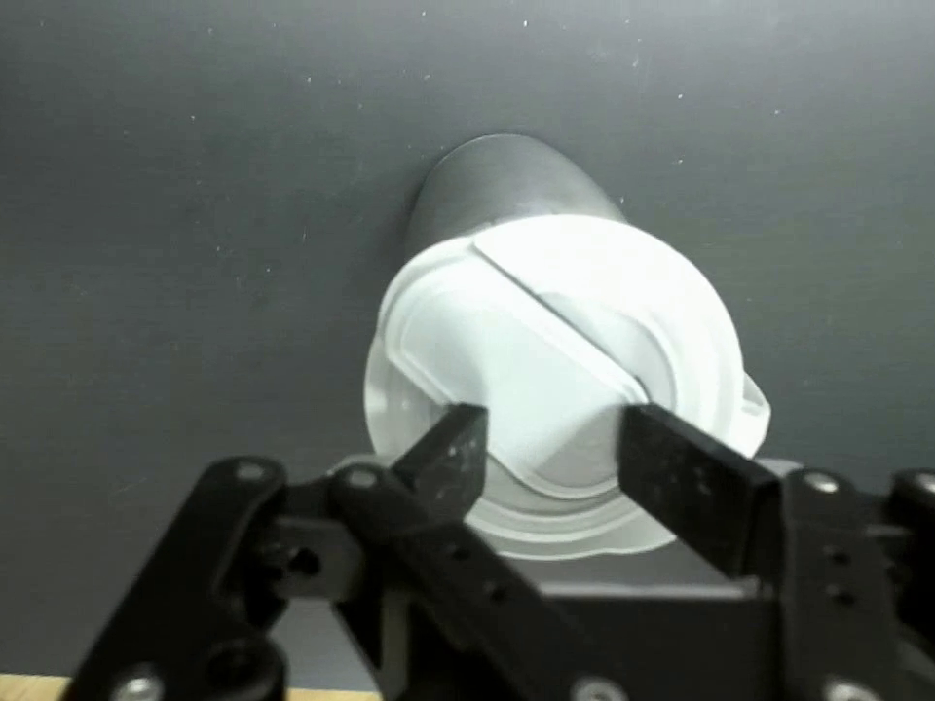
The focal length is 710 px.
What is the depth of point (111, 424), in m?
0.447
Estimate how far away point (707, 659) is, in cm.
8.5
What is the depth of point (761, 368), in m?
0.414
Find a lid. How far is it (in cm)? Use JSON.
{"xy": [556, 322], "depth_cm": 15.9}
